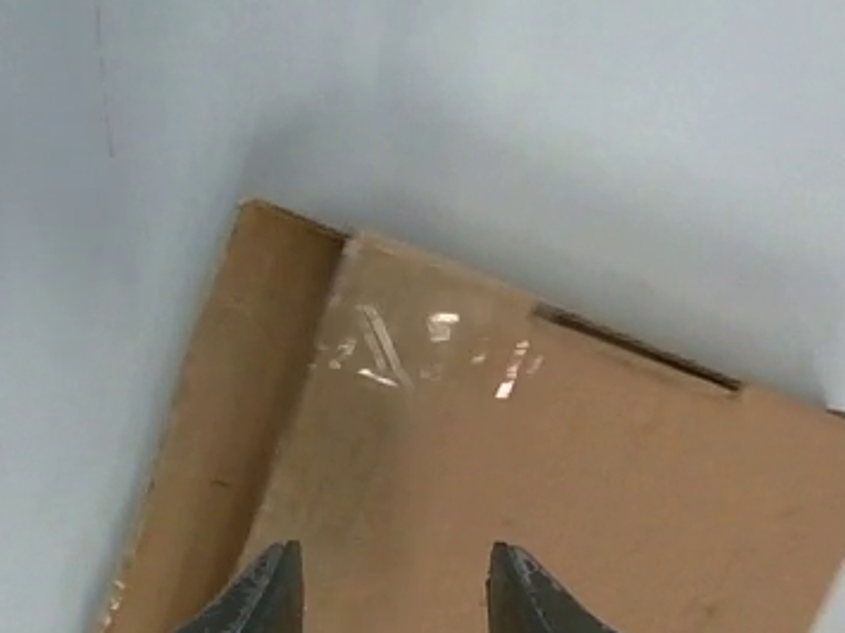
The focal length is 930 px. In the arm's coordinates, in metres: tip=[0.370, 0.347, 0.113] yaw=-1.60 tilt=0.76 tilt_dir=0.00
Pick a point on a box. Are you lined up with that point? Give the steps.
Box: pixel (384, 408)
Going straight down, the gripper lands at: (399, 491)
Gap right in the image ≈ -0.003 m
Gap up in the image ≈ 0.019 m
Image right, in the arm's axes = (cos(yaw), sin(yaw)) = (cos(-1.60), sin(-1.60)) = (-0.029, -1.000)
Image up, in the arm's axes = (-sin(yaw), cos(yaw)) = (1.000, -0.029)
Move = gap right × image right + gap up × image up = -0.003 × (-0.029, -1.000) + 0.019 × (1.000, -0.029) = (0.019, 0.002) m
Goal = tip + move = (0.370, 0.347) + (0.019, 0.002) = (0.389, 0.349) m
Distance to move = √(0.019² + 0.002²) = 0.019 m
Lined up (within 0.02 m)? 0.019 < 0.02, so yes
